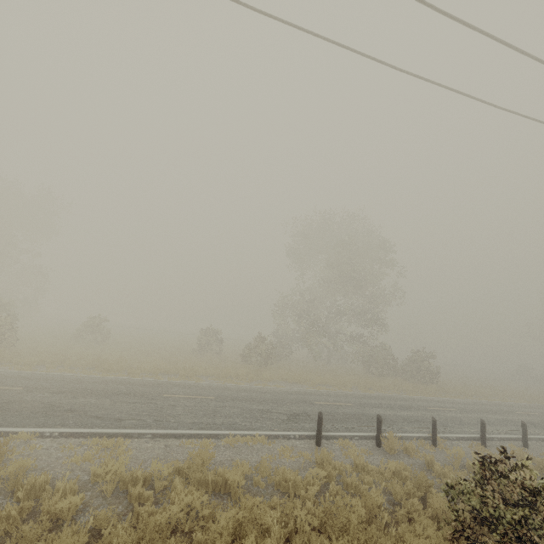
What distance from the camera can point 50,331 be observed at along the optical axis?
30.2 m

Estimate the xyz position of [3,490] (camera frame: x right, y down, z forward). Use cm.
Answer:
(-527, 430, 535)

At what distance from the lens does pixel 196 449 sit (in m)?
8.05

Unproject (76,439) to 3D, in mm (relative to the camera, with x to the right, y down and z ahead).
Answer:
(-5460, 4699, 7613)

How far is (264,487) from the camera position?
6.57 meters

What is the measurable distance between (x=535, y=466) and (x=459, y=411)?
758 cm

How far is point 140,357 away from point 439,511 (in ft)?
69.5

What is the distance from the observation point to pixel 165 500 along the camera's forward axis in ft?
18.6

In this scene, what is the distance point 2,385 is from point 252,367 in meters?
16.3

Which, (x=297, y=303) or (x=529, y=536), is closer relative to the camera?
(x=529, y=536)

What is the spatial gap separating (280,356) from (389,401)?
1427 centimetres

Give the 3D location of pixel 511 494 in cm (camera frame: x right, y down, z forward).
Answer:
(432, 401, 491)

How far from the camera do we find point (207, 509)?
527cm

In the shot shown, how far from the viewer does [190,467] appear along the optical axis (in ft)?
20.5

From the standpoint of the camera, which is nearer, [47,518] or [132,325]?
[47,518]

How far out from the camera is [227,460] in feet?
25.0

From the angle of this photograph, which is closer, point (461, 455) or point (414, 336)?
point (461, 455)

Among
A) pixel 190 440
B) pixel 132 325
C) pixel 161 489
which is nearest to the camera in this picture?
pixel 161 489

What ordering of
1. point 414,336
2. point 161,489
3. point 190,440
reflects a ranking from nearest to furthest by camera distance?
point 161,489, point 190,440, point 414,336

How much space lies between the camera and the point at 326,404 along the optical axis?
1403 cm

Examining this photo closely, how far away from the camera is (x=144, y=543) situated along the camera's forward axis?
436 cm
